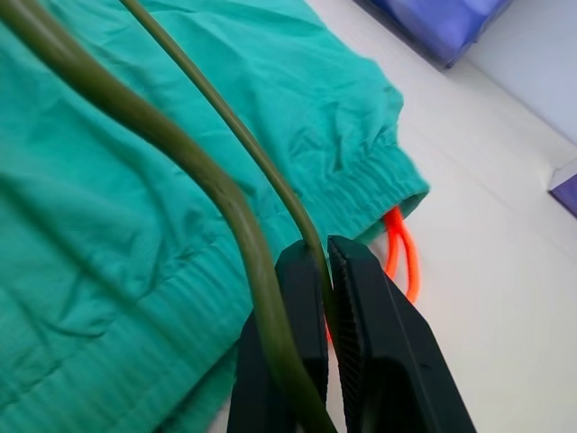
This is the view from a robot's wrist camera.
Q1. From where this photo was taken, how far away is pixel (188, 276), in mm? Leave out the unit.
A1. 101

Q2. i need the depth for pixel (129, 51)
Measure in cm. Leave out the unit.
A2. 15.5

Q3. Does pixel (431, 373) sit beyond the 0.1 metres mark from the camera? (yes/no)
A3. No

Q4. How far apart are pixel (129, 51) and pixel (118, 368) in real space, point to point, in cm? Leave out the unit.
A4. 13.1

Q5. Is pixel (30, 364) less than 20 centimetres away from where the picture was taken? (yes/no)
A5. Yes

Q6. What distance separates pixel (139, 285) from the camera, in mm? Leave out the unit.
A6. 101

